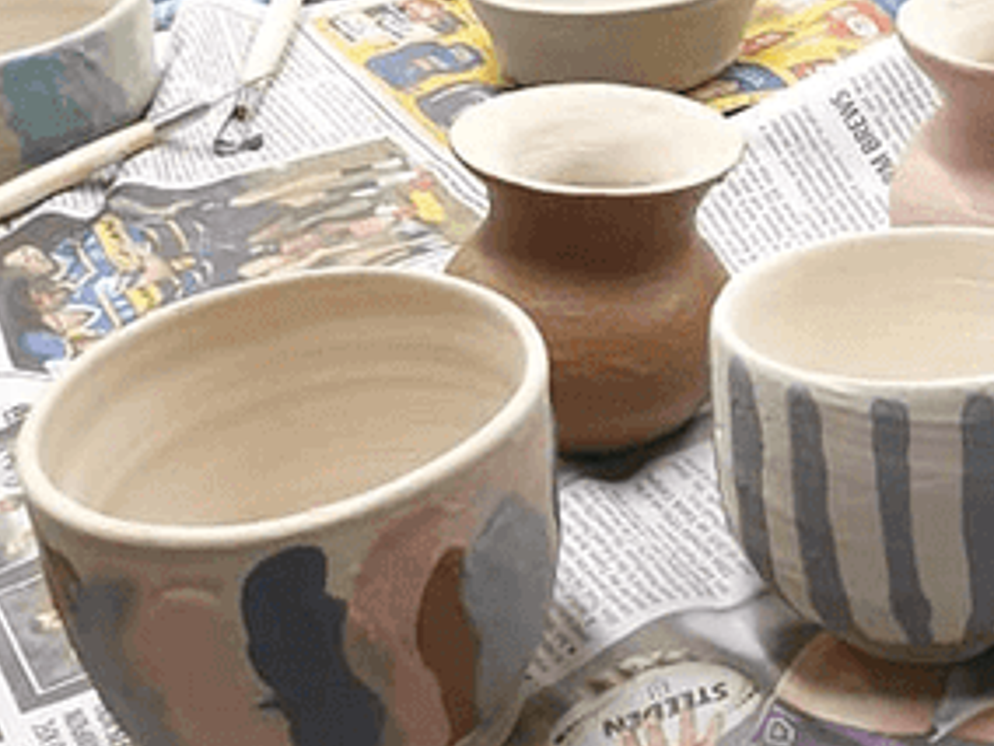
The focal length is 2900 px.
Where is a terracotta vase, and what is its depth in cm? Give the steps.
Pixel: (603, 246)
Opposite edges: (568, 85), (642, 443)
Size in pixels = √((642 - 568)² + (443 - 85)²) = 366 px
Actual size ≈ 9.8 cm
Depth = focal length × actual size / size in pixels = 2900 × 9.8 / 366 = 77.7 cm
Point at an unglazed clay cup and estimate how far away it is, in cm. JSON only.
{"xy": [306, 537], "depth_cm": 62.5}
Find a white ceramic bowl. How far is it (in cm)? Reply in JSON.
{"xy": [929, 429], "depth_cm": 66.0}
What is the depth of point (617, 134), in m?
0.826
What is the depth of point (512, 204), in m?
0.786
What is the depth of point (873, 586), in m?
0.678
